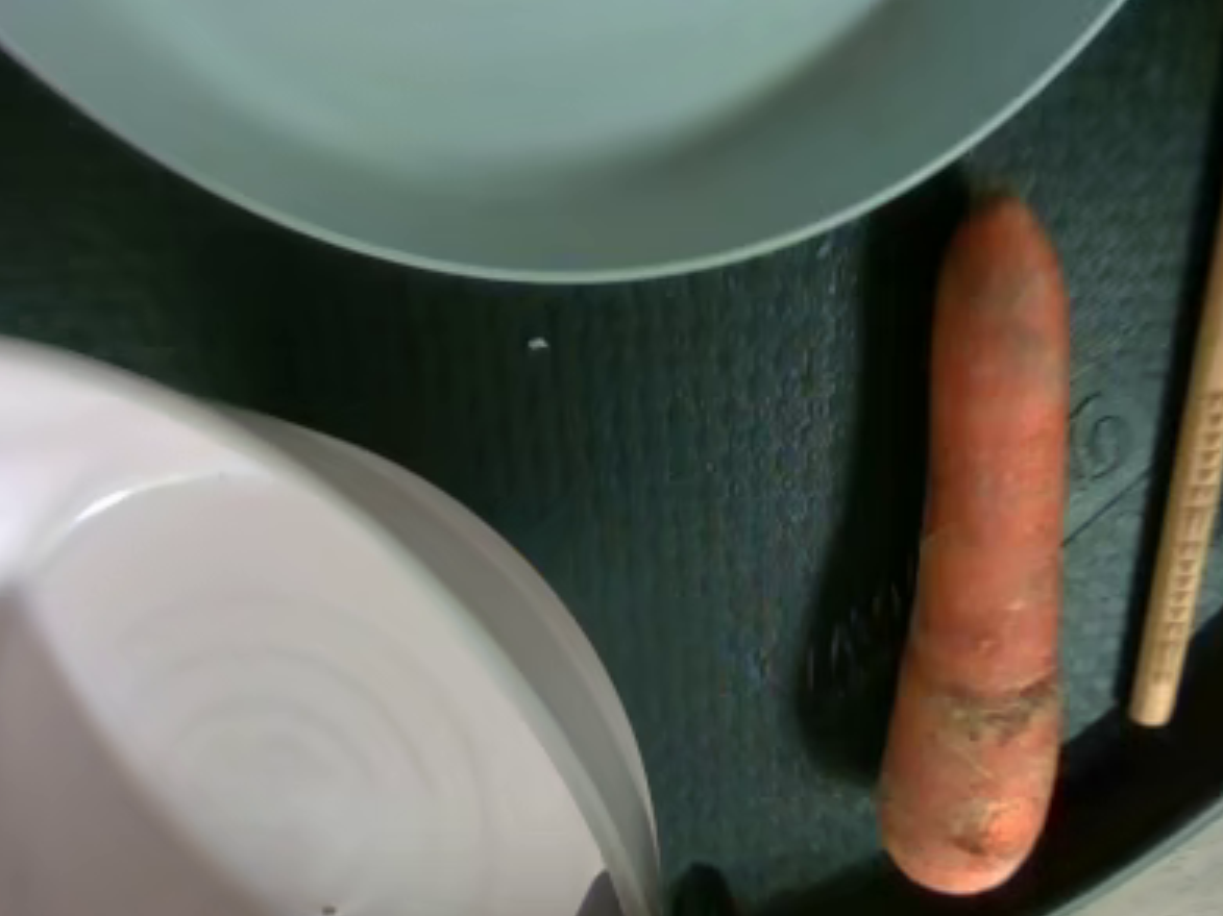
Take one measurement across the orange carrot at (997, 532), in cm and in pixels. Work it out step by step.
Physical size ≈ 12.0 cm
Edges: (955, 893), (1034, 216)
Size in pixels = √((1034 − 955)² + (893 − 216)²) = 682 px
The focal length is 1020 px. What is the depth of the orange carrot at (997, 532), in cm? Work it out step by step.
Distance from the camera = focal length × physical size / size in pixels = 1020 × 12.0 / 682 = 17.9 cm
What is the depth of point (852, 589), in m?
0.194
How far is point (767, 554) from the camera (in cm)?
18.9
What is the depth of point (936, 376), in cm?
16.3
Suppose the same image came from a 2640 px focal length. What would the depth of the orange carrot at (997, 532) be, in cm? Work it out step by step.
Distance from the camera = focal length × physical size / size in pixels = 2640 × 12.0 / 682 = 46.5 cm
